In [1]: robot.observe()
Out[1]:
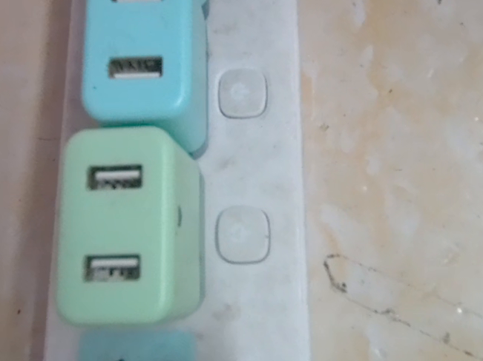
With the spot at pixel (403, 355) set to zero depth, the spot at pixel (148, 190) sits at -2.4 inches.
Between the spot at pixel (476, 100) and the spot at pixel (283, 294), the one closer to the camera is the spot at pixel (283, 294).
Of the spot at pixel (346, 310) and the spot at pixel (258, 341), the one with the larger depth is the spot at pixel (346, 310).
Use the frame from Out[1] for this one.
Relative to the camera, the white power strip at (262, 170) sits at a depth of 6.0 inches.
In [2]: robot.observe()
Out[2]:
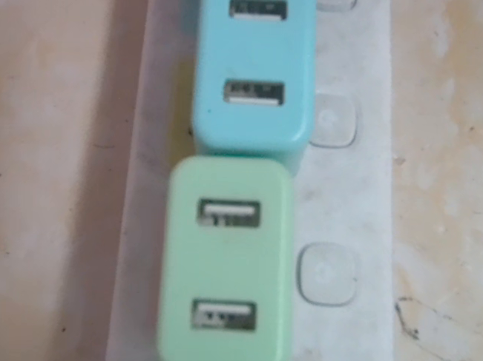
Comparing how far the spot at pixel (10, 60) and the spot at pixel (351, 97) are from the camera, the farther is the spot at pixel (10, 60).
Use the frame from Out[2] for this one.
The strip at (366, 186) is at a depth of 5.7 inches.
